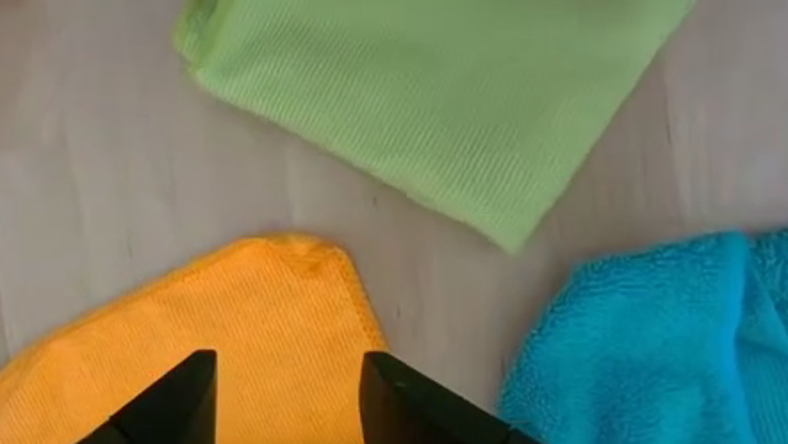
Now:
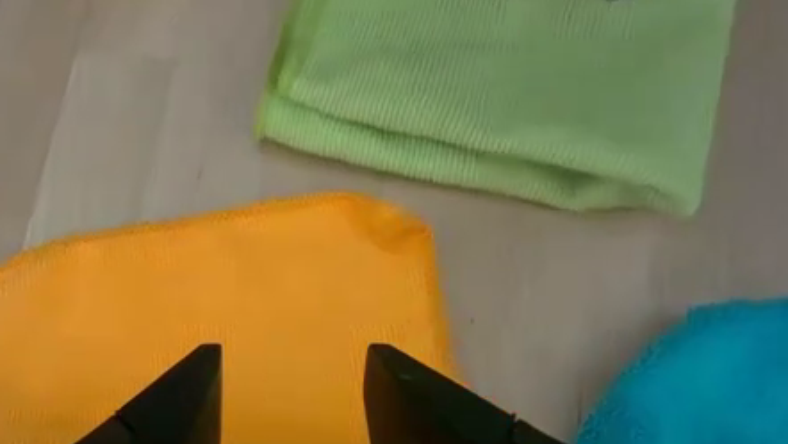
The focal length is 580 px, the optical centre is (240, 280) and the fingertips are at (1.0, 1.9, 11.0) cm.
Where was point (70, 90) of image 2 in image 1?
out of view
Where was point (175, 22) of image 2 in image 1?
[52, 94]
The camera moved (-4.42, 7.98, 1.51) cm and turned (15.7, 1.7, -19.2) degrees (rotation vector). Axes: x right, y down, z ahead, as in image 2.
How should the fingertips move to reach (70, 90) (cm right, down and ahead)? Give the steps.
In image 1: out of view, so can't triangulate
Depth by eye ≈ 25.3 cm
Right of the camera = (x - centre x) · depth / focal length = (70 - 240) · 25.3 / 580 = -7.4 cm
Down from the camera = (y - centre y) · depth / focal length = (90 - 280) · 25.3 / 580 = -8.3 cm
From the fingertips = (right, down, depth) - fingertips = (-7.4, -8.3, 25.3) - (1.0, 1.9, 11.0) = (-8.4, -10.2, 14.3) cm
Between the fingers? no
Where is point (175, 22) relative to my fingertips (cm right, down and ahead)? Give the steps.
In image 1: (52, 94)
Lens distortion: small
Without the rotation = (52, 94) rotated by (-15.7, -1.7, 19.2) degrees = (88, 205)
Parallax in y = 205 - 22 = 183 px
Pixels from centre = 205 - 280 = -75 px
Depth = (focal length · move down - pixels from centre · move ahead) / parallax = (580 · 7.98 - (-75) · 1.51) / 183 = (4628.4 - (-113.25)) / 183 = 4741.65 / 183 = 25.9 cm
Right of the camera = (x - centre x) · depth / focal length = (175 - 240) · 25.9 / 580 = -2.9 cm
Down from the camera = (y - centre y) · depth / focal length = (22 - 280) · 25.9 / 580 = -11.5 cm
From the fingertips = (right, down, depth) - fingertips = (-2.9, -11.5, 25.9) - (1.0, 1.9, 11.0) = (-3.9, -13.4, 14.9) cm
Between the fingers? no
